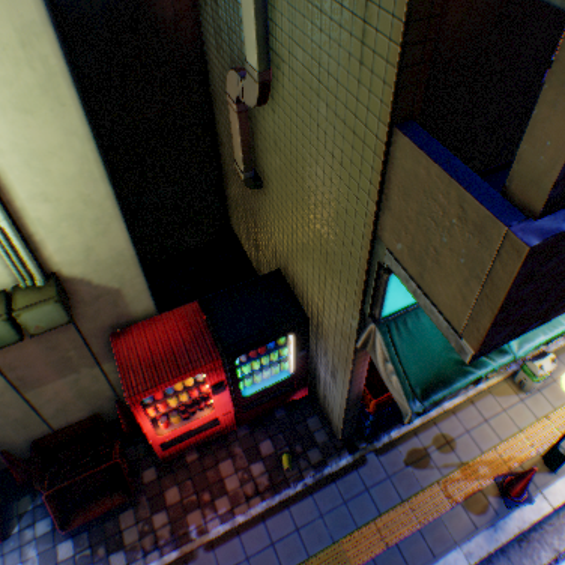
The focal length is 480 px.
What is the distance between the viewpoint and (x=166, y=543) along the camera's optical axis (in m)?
6.71

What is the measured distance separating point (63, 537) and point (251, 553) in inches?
94.9

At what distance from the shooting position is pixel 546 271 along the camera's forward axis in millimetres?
2703

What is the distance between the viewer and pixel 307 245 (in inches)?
213

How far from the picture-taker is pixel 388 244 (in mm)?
3707

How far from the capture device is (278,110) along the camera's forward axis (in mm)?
4658

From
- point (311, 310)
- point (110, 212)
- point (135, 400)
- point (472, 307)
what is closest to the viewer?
point (472, 307)

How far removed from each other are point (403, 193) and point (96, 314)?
13.2 feet

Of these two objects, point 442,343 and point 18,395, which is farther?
point 18,395

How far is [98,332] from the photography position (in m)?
6.02

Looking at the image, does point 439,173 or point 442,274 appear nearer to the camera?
point 439,173

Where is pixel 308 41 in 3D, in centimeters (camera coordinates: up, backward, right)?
(189, -350, 21)

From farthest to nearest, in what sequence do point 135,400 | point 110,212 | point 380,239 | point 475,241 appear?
point 135,400 → point 110,212 → point 380,239 → point 475,241

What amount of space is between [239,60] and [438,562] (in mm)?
6495

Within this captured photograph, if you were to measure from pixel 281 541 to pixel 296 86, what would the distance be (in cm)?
557

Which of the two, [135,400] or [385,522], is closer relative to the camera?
[135,400]

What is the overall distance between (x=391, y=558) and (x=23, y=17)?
6.92m

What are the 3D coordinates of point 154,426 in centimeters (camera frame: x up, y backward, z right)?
(-180, -671, -166)

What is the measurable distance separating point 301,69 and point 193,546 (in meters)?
5.90

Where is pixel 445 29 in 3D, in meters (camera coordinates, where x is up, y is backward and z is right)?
(1.59, -2.77, 1.02)

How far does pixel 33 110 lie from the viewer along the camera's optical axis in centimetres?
367

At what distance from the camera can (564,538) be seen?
673cm

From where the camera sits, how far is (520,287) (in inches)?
107
